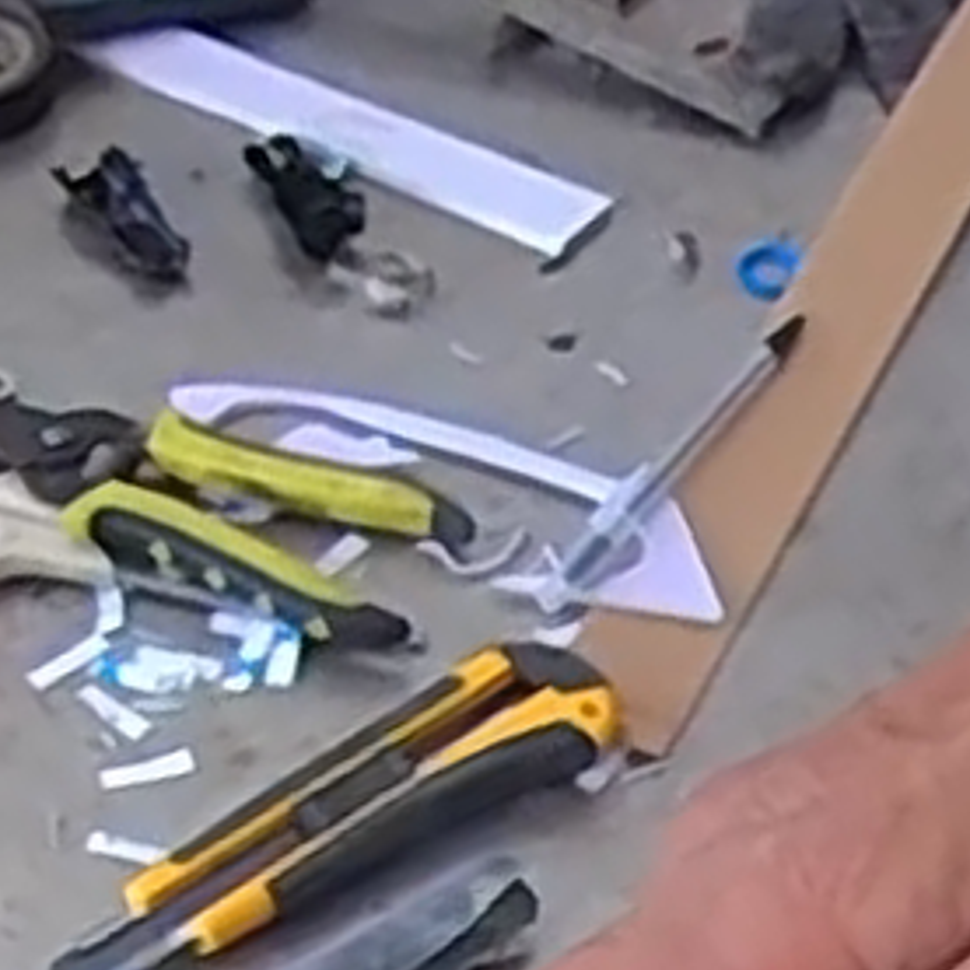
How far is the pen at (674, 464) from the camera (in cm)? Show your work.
Opposite edges: (798, 314), (547, 611)
Real size across the view: about 11.5 cm
Apparent size = sqrt((798 - 547)^2 + (611 - 314)^2) = 389 px
Focal length: about 2250 px
Distance = focal length * real size / apparent size = 2250 * 11.5 / 389 = 66.5 cm
